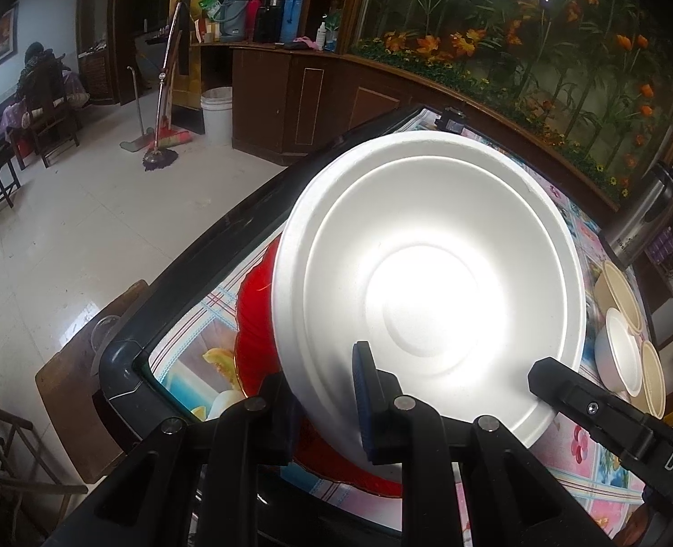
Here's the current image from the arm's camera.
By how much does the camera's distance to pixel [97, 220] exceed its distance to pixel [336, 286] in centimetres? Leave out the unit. 99.6
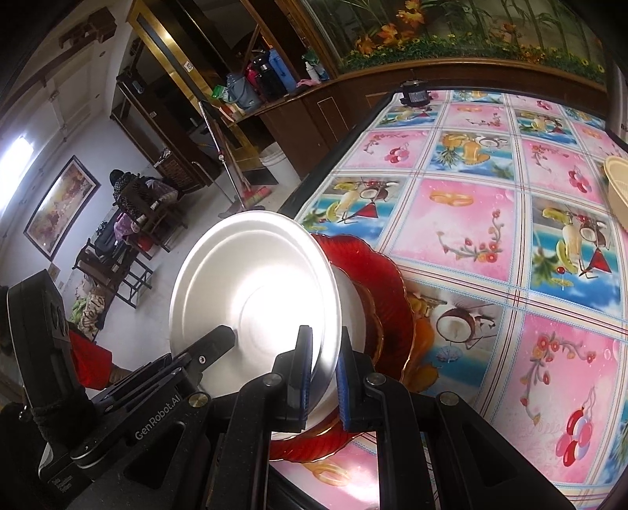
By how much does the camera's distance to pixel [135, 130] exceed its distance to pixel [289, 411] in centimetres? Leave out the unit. 289.3
